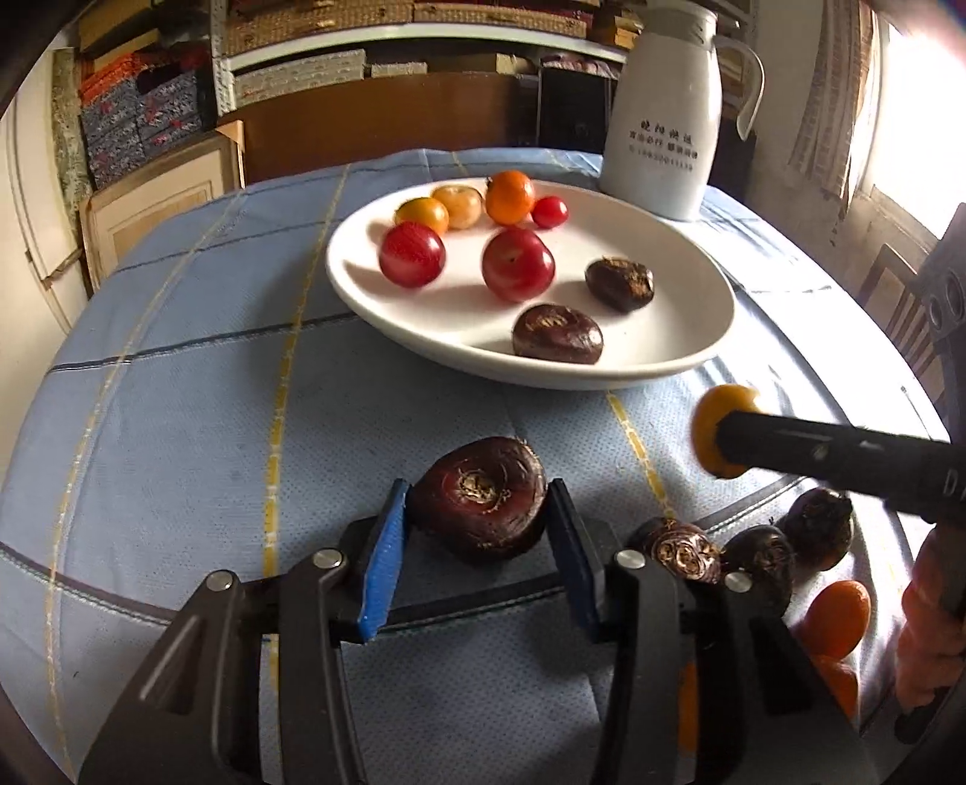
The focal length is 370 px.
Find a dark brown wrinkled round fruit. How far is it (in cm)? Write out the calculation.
Location: (477, 500)
Opposite edges: (441, 458), (533, 544)
Size in the image = sqrt((533 - 441)^2 + (544 - 458)^2) = 126 px
Actual size ≈ 4.0 cm
Depth = focal length * actual size / size in the image = 370 * 4.0 / 126 = 11.7 cm
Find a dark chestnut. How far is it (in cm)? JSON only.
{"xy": [622, 284], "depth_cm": 19.3}
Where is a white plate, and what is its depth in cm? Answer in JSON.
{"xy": [454, 322], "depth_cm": 19.5}
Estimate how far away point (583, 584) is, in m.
0.074
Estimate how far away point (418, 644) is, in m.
0.100
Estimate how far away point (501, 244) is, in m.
0.182
